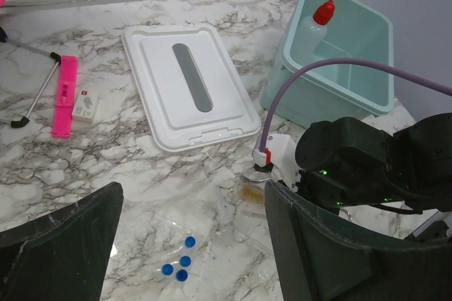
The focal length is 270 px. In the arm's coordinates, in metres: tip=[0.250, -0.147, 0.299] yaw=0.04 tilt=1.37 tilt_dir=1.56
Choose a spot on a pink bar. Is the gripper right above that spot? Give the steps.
Pink bar: pixel (69, 61)
Where the gripper would land: (151, 256)
Offset right in the picture ≈ -0.174 m
Offset up in the picture ≈ 0.316 m
Picture right, in the arm's axes = (cos(yaw), sin(yaw)) = (cos(0.04), sin(0.04)) = (0.999, 0.040)
Picture up, in the arm's axes = (-sin(yaw), cos(yaw)) = (-0.040, 0.999)
Move = offset right * picture right + offset up * picture up = -0.174 * (0.999, 0.040) + 0.316 * (-0.040, 0.999) = (-0.186, 0.309) m
New position = tip + move = (0.250, -0.147) + (-0.186, 0.309) = (0.064, 0.162) m
Distance to move = sqrt((-0.186)^2 + 0.309^2) = 0.361 m
Lined up (within 0.02 m)? 0.361 >= 0.02, so no
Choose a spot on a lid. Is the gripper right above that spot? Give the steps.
Lid: pixel (202, 114)
Where the gripper would land: (151, 256)
Offset right in the picture ≈ 0.069 m
Offset up in the picture ≈ 0.248 m
Picture right, in the arm's axes = (cos(yaw), sin(yaw)) = (cos(0.04), sin(0.04)) = (0.999, 0.040)
Picture up, in the arm's axes = (-sin(yaw), cos(yaw)) = (-0.040, 0.999)
Move = offset right * picture right + offset up * picture up = 0.069 * (0.999, 0.040) + 0.248 * (-0.040, 0.999) = (0.059, 0.251) m
New position = tip + move = (0.250, -0.147) + (0.059, 0.251) = (0.309, 0.104) m
Distance to move = sqrt(0.059^2 + 0.251^2) = 0.258 m
Lined up (within 0.02 m)? 0.258 >= 0.02, so no
